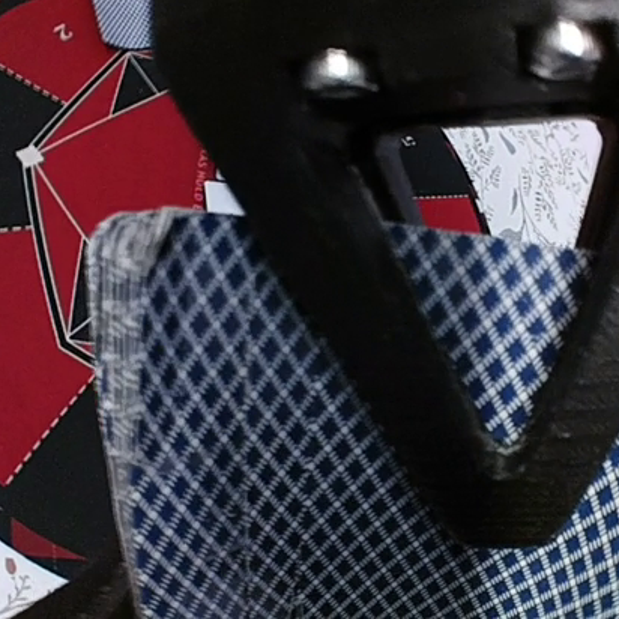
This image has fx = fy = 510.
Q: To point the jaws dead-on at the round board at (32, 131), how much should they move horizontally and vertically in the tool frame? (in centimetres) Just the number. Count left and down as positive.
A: [+20.4, -4.7]
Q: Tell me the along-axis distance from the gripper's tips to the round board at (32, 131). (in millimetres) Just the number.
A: 198
